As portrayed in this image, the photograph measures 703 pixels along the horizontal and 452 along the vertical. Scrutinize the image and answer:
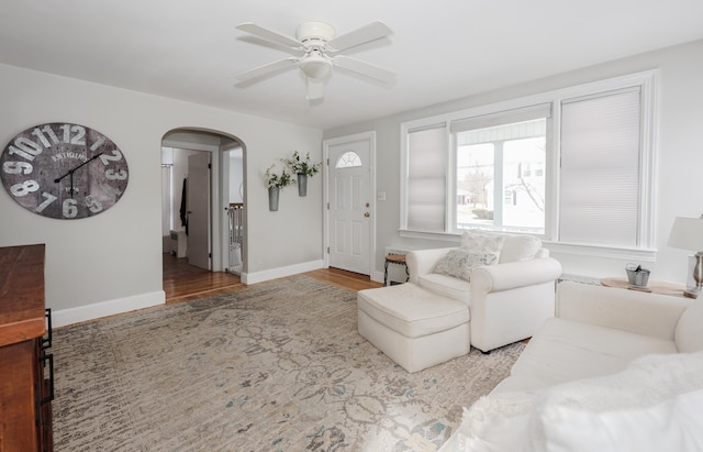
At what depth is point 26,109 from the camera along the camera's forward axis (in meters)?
2.98

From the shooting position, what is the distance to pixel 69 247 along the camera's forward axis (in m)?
3.23

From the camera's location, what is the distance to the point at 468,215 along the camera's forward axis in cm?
398

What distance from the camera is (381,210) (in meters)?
4.79

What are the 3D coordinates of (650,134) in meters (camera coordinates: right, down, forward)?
(2.46, -0.75, 2.64)

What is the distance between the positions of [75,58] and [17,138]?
926 millimetres

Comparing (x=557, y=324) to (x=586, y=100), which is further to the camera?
(x=586, y=100)

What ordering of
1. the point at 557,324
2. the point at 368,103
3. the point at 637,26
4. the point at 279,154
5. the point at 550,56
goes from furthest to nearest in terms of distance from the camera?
1. the point at 279,154
2. the point at 368,103
3. the point at 550,56
4. the point at 637,26
5. the point at 557,324

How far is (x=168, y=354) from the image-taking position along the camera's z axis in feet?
8.33

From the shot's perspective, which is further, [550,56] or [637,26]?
[550,56]

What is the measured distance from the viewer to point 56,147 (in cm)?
312

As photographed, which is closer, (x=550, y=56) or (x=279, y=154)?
(x=550, y=56)

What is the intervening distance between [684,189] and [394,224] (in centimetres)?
291

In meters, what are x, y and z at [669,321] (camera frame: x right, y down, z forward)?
(1.64, 0.49, 1.66)

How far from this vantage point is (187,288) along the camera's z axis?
14.6ft

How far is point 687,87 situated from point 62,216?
5.60 m

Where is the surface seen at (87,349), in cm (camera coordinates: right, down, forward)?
(-217, 101, 264)

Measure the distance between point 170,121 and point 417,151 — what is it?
311cm

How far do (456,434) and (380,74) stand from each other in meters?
2.26

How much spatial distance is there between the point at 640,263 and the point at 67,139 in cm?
540

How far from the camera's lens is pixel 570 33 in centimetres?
236

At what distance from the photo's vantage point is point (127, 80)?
3.27 meters

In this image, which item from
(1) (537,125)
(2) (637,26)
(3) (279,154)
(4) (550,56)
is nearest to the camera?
(2) (637,26)
